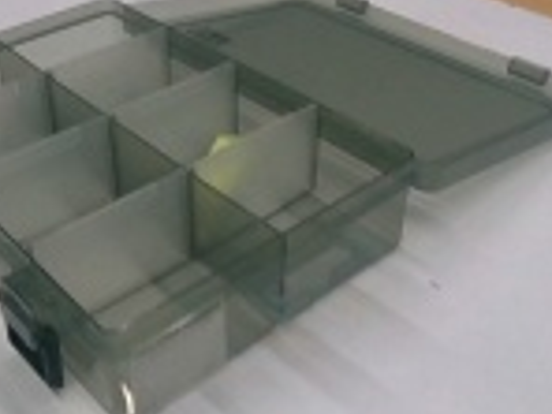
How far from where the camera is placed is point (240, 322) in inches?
10.09

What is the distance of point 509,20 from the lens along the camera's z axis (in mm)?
472

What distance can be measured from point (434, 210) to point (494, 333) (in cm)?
6.6

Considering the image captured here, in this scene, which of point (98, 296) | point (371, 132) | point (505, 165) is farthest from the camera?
point (505, 165)

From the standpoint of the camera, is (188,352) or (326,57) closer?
(188,352)

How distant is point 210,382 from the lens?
25.8cm

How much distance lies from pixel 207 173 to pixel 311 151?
5.2cm

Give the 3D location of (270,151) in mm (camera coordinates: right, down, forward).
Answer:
(-2, -21, 302)

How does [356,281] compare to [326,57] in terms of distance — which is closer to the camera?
[356,281]

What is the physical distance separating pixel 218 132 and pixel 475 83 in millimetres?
137

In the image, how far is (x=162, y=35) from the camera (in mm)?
366

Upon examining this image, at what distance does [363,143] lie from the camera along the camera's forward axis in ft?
0.98

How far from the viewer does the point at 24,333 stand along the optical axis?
9.49 inches

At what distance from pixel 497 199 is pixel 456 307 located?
6.8 cm

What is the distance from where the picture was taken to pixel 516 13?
477mm

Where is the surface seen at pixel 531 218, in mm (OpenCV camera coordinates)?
(99, 4, 325)

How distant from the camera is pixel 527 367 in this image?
266 mm
